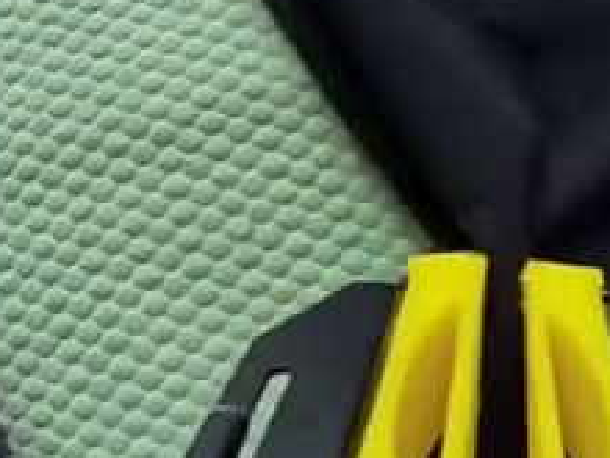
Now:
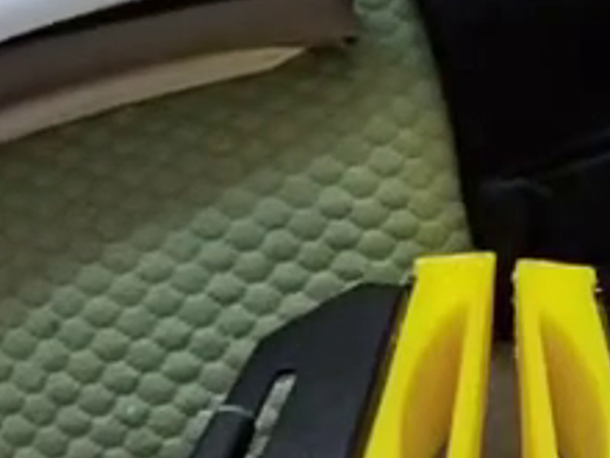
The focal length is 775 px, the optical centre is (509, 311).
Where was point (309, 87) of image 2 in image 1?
out of view
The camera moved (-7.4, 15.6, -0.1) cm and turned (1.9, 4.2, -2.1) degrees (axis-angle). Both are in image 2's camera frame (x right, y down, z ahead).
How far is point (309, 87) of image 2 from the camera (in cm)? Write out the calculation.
Same point in image 1: out of view, so can't triangulate
Depth ≈ 14.6 cm
